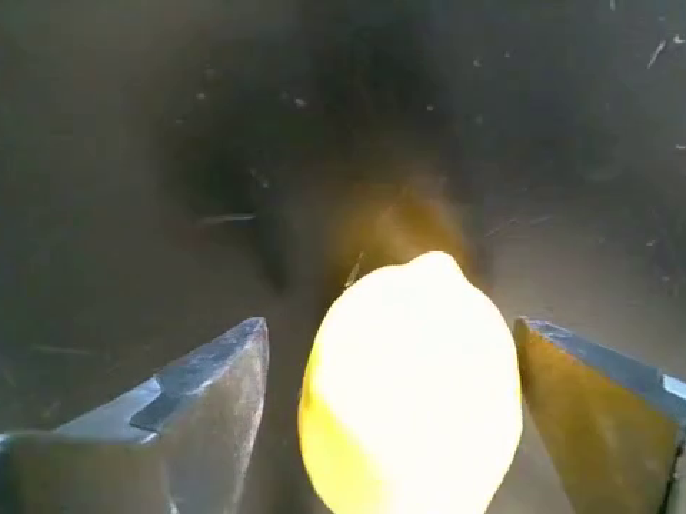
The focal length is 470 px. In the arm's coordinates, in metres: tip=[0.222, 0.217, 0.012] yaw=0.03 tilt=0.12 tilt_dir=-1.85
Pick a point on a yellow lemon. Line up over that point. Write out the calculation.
Yellow lemon: pixel (412, 379)
Going straight down, the gripper lands at: (402, 337)
Error right in the picture ~ 0.001 m
Error up in the picture ~ 0.000 m
Picture right, in the arm's axes = (cos(yaw), sin(yaw)) = (cos(0.03), sin(0.03)) = (1.000, 0.030)
Picture up, in the arm's axes = (-sin(yaw), cos(yaw)) = (-0.030, 1.000)
Move = error right * picture right + error up * picture up = 0.001 * (1.000, 0.030) + 0.000 * (-0.030, 1.000) = (0.001, 0.000) m
Goal = tip + move = (0.222, 0.217) + (0.001, 0.000) = (0.223, 0.217) m
Distance to move = sqrt(0.001**2 + 0.000**2) = 0.001 m
Lined up before moving (within 0.02 m)? 0.001 < 0.02, so yes
